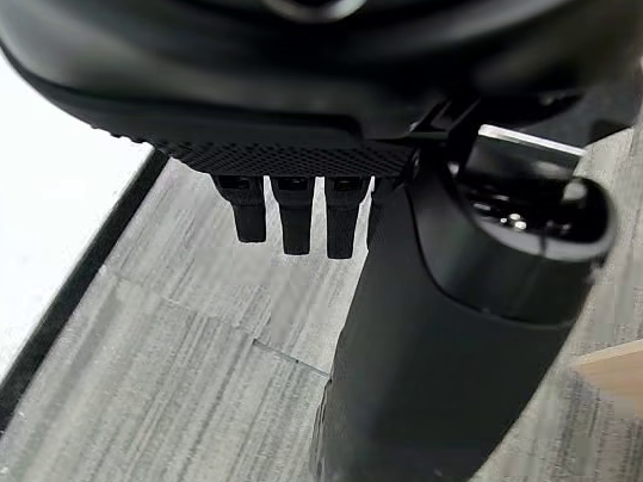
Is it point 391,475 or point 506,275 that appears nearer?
point 506,275

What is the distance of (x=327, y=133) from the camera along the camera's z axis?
64 millimetres

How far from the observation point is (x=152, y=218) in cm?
65.7

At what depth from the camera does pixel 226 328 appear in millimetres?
578

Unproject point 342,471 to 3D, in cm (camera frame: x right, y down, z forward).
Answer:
(0.6, 6.2, 9.7)

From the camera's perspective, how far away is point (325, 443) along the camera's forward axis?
0.105 m

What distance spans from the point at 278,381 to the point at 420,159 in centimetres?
53.2

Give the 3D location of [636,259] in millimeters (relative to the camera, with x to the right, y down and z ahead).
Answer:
(455, 27, 516)

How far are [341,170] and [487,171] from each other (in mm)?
34

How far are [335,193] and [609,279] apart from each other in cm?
55.4

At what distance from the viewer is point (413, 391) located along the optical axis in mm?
74

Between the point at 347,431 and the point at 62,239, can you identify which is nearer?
the point at 347,431

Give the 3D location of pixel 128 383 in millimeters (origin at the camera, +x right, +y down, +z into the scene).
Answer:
(-301, 222, 569)

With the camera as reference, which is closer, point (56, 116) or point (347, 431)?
point (347, 431)

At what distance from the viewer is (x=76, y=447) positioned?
1.793 ft

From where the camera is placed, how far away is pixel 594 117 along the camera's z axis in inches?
2.25

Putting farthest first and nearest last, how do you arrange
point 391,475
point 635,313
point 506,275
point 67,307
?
point 67,307, point 635,313, point 391,475, point 506,275

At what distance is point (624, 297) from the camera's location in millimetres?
501

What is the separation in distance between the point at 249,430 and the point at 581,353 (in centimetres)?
47.2

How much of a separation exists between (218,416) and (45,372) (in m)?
0.300

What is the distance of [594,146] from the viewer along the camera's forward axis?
587mm

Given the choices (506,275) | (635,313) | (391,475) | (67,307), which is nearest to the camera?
(506,275)
